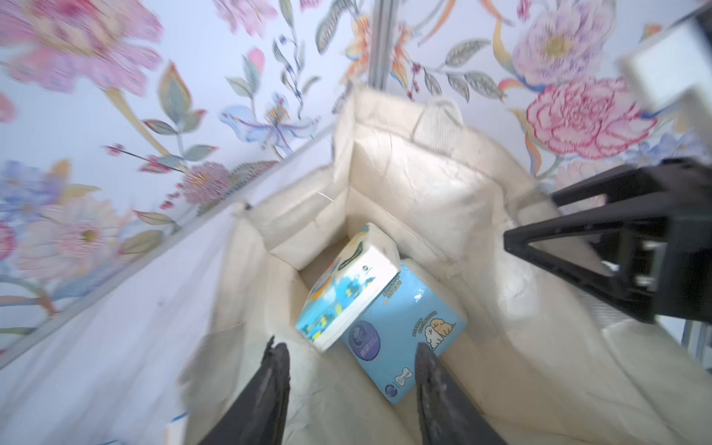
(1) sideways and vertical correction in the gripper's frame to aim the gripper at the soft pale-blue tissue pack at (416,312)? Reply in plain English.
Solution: To center the soft pale-blue tissue pack at (416,312) on the tool axis, the gripper moves 74 millimetres right and 135 millimetres down.
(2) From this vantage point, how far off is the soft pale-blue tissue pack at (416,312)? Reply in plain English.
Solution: Measured from the camera, the soft pale-blue tissue pack at (416,312) is 288 millimetres away.
